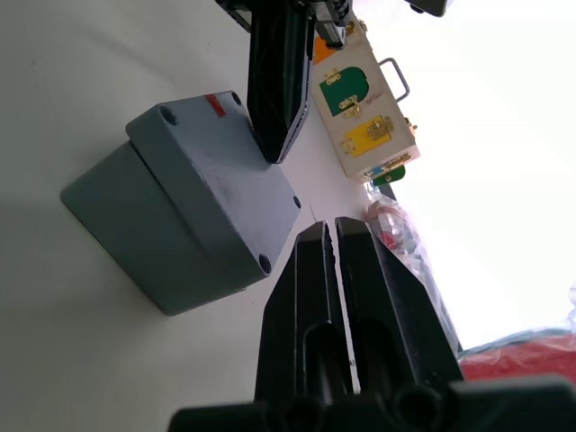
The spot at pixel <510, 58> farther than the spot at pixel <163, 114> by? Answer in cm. About 64.5 cm.
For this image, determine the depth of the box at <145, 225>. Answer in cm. The depth is 11.8 cm.
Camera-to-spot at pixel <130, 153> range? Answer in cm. That's 10.8 cm.
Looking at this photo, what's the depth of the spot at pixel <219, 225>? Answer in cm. About 11.3 cm.
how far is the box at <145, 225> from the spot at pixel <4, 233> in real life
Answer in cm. About 3.8 cm.
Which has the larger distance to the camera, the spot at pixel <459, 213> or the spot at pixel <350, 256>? The spot at pixel <459, 213>, by depth.
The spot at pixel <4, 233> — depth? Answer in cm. Its depth is about 9.4 cm.
